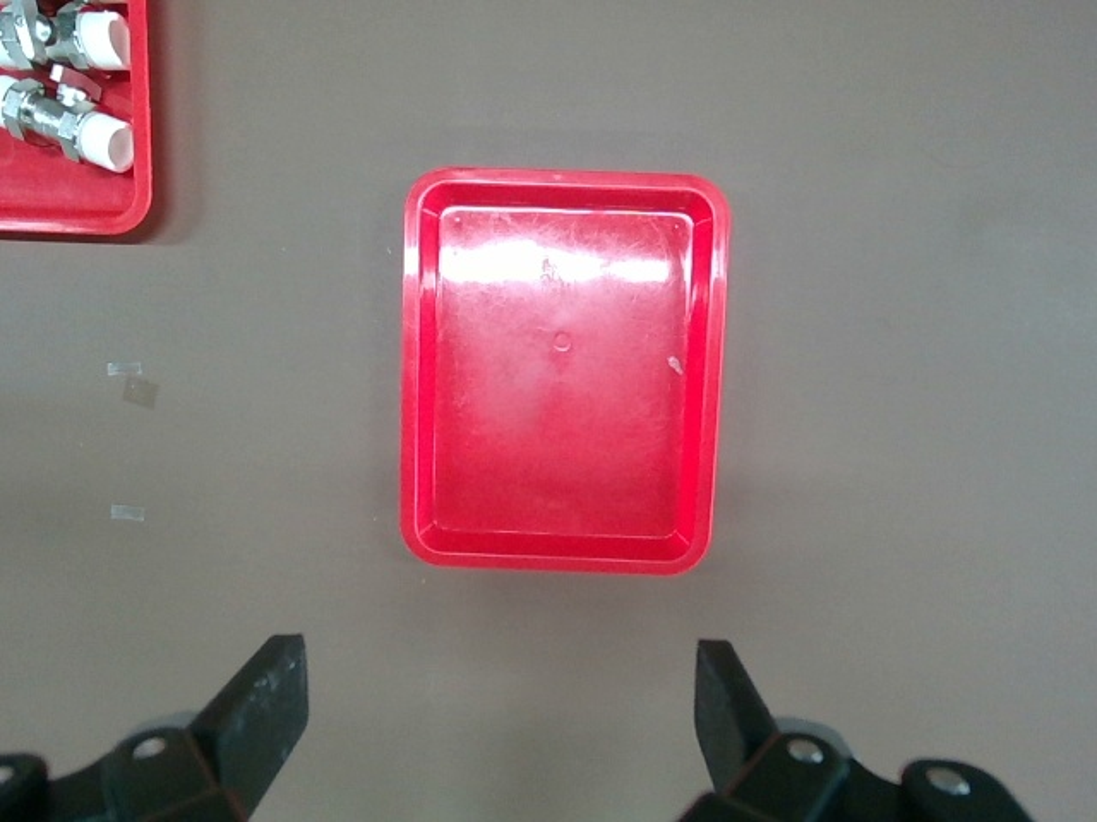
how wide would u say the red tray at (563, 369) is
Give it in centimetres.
26.3 centimetres.

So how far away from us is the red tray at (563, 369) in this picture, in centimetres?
57.6 centimetres.

